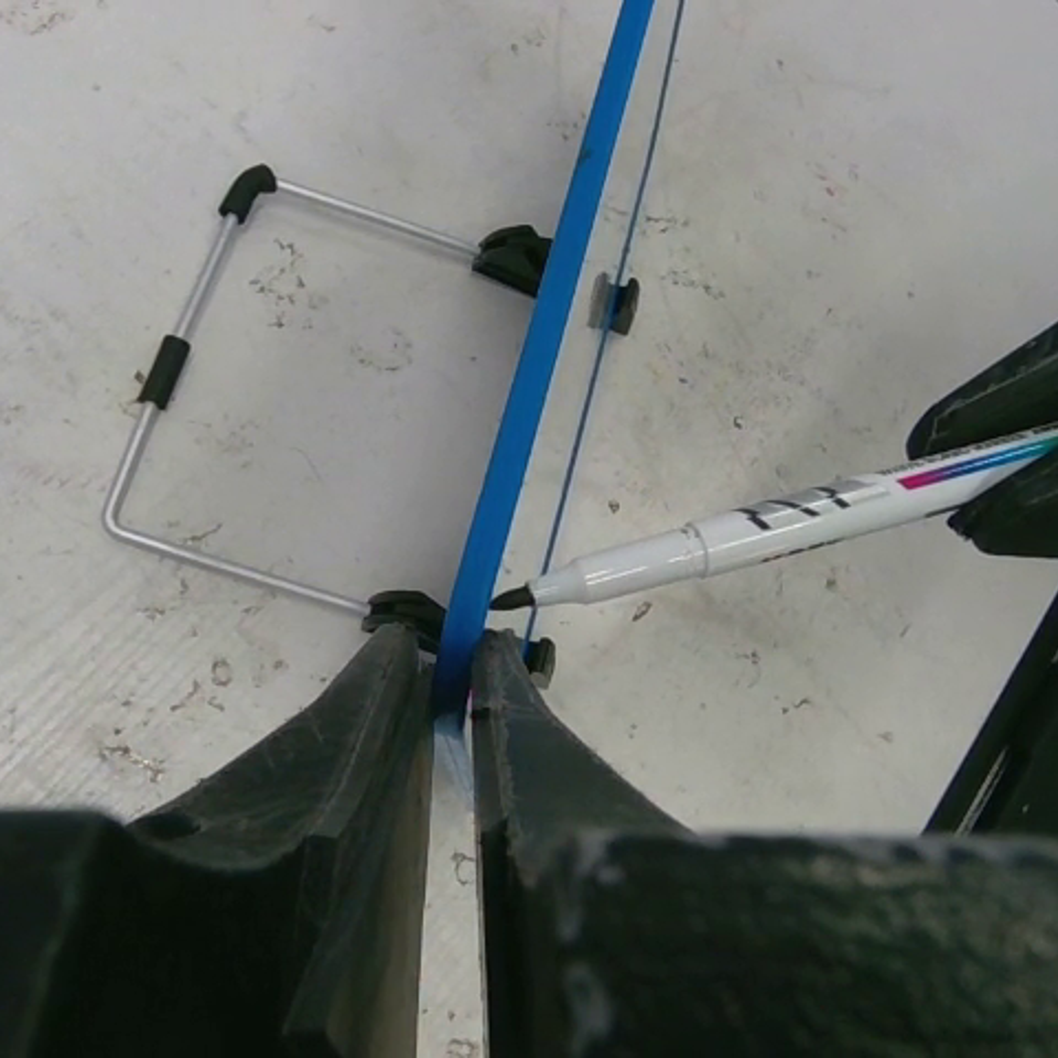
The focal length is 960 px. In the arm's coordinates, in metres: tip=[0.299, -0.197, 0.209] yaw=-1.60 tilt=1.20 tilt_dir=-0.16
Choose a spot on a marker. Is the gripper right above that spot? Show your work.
Marker: pixel (858, 505)
Where the gripper would land: (279, 744)
Gap right in the image ≈ 0.064 m
Gap up in the image ≈ 0.025 m
Image right, in the arm's axes = (cos(yaw), sin(yaw)) = (cos(-1.60), sin(-1.60)) = (-0.029, -1.000)
Image up, in the arm's axes = (-sin(yaw), cos(yaw)) = (1.000, -0.029)
Move = gap right * image right + gap up * image up = 0.064 * (-0.029, -1.000) + 0.025 * (1.000, -0.029) = (0.023, -0.065) m
New position = tip + move = (0.299, -0.197) + (0.023, -0.065) = (0.322, -0.262) m
Distance to move = sqrt(0.023^2 + (-0.065)^2) = 0.069 m
Lined up (within 0.02 m)? 0.069 >= 0.02, so no
